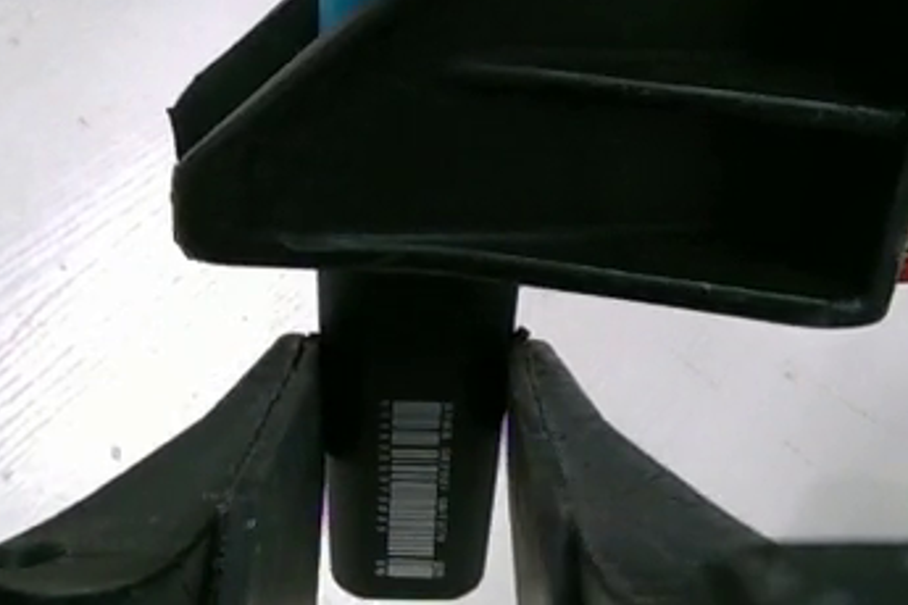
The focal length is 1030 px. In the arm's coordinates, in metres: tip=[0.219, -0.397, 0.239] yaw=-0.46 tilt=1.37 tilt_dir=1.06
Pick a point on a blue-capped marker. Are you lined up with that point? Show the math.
Blue-capped marker: at (414, 495)
Going straight down, the gripper lands at: (424, 358)
Offset right in the picture ≈ -0.001 m
Offset up in the picture ≈ -0.018 m
Picture right, in the arm's axes = (cos(yaw), sin(yaw)) = (cos(-0.46), sin(-0.46)) = (0.896, -0.444)
Picture up, in the arm's axes = (-sin(yaw), cos(yaw)) = (0.444, 0.896)
Move = offset right × picture right + offset up × picture up = -0.001 × (0.896, -0.444) + (-0.018) × (0.444, 0.896) = (-0.009, -0.016) m
Target = tip + move = (0.219, -0.397) + (-0.009, -0.016) = (0.210, -0.413) m
Length of the move = √((-0.009)² + (-0.016)²) = 0.018 m
Lined up (within 0.02 m)? 0.018 < 0.02, so yes
